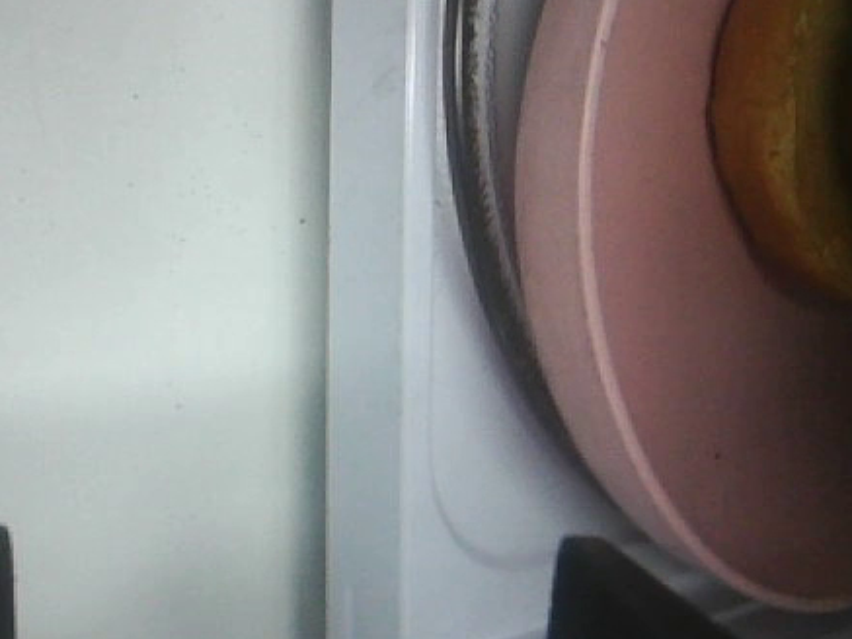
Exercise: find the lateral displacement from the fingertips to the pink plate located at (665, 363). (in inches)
The horizontal offset in the image from the tool tip to the pink plate located at (665, 363) is 3.4 in to the right.
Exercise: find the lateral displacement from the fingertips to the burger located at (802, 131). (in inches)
The horizontal offset in the image from the tool tip to the burger located at (802, 131) is 4.4 in to the right.
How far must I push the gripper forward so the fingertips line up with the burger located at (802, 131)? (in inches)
Looking down the gripper's axis, the fingertips are behind the burger located at (802, 131) by 4.3 in.
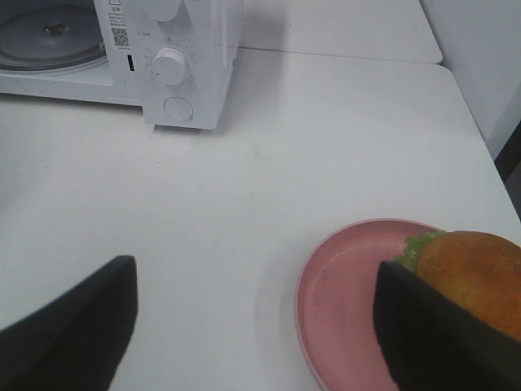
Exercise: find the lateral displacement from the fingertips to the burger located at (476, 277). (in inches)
The horizontal offset in the image from the tool tip to the burger located at (476, 277) is 6.1 in to the right.
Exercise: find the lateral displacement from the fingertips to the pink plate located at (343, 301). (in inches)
The horizontal offset in the image from the tool tip to the pink plate located at (343, 301) is 3.1 in to the right.
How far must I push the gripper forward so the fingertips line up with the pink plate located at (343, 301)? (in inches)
Looking down the gripper's axis, the fingertips are behind the pink plate located at (343, 301) by 8.2 in.
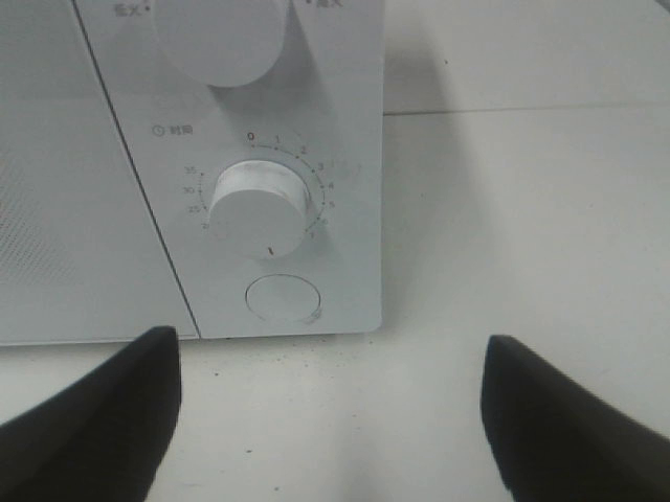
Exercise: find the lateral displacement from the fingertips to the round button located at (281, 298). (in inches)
The horizontal offset in the image from the tool tip to the round button located at (281, 298) is 0.9 in to the left.
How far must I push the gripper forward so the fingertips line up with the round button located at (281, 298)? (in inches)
Looking down the gripper's axis, the fingertips are behind the round button located at (281, 298) by 4.6 in.
